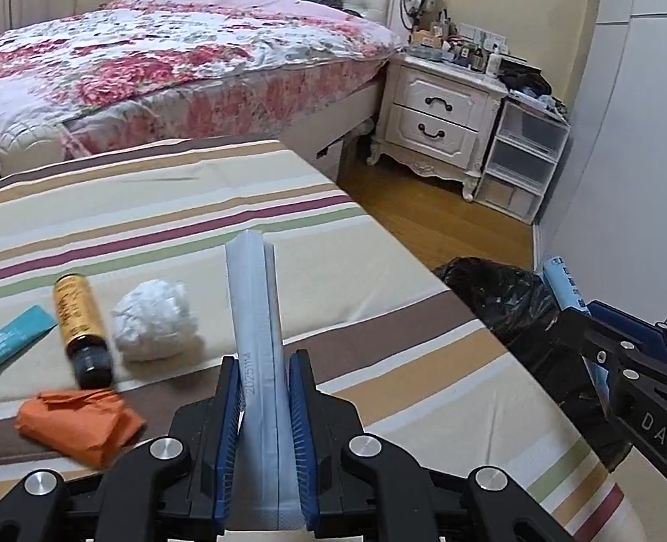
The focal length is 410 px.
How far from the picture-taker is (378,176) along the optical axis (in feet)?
6.091

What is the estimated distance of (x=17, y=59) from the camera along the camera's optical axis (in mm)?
680

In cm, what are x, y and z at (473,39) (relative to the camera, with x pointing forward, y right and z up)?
(178.2, 75.9, 115.7)

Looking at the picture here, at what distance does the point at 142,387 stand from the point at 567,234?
4.482 feet

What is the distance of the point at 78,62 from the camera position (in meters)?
0.618

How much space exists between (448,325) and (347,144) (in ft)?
4.994

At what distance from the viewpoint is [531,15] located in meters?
1.615

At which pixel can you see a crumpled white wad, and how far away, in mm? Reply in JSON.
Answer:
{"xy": [156, 320], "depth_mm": 175}

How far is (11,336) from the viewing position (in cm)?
17.2

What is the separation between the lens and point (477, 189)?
1841 mm

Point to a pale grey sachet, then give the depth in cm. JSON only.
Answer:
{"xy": [254, 352], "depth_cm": 11.5}

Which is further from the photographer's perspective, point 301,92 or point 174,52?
point 301,92

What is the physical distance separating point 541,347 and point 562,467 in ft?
0.881

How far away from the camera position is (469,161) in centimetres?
174.8

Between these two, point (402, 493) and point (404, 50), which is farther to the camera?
point (404, 50)

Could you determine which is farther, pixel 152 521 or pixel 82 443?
pixel 82 443

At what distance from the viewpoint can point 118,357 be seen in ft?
0.624

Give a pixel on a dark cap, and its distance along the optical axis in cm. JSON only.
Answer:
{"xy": [91, 366], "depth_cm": 16.4}

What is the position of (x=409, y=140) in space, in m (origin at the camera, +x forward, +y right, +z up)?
(1.792, 0.358, 0.587)

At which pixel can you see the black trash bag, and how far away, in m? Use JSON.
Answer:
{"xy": [506, 299], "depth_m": 0.452}

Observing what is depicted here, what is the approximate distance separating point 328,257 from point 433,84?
1619 millimetres

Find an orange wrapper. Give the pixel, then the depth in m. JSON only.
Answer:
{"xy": [79, 423], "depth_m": 0.145}
